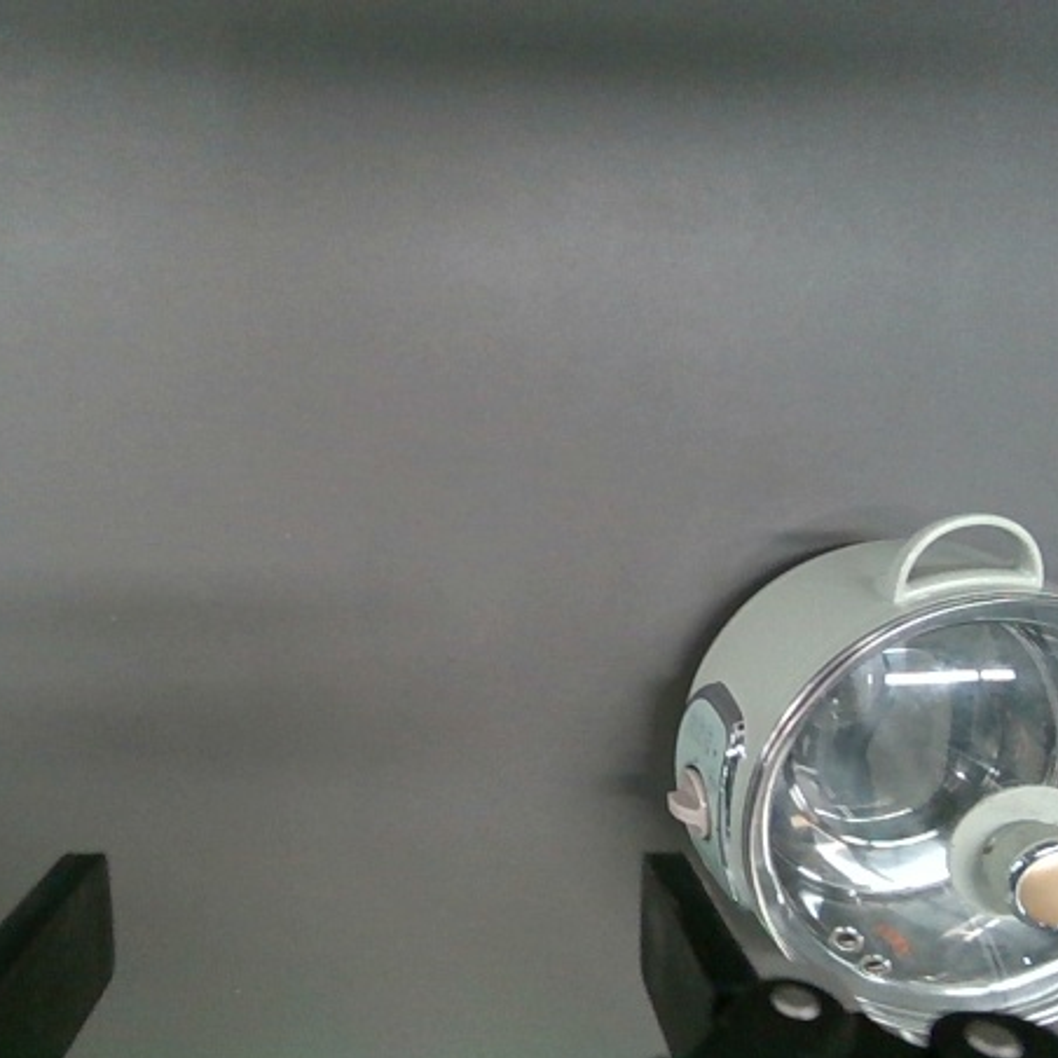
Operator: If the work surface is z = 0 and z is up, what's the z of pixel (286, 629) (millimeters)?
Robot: around 0 mm
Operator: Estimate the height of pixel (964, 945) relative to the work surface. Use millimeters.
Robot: around 141 mm
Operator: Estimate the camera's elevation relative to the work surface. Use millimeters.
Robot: around 546 mm
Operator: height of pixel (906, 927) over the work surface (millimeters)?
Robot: around 140 mm
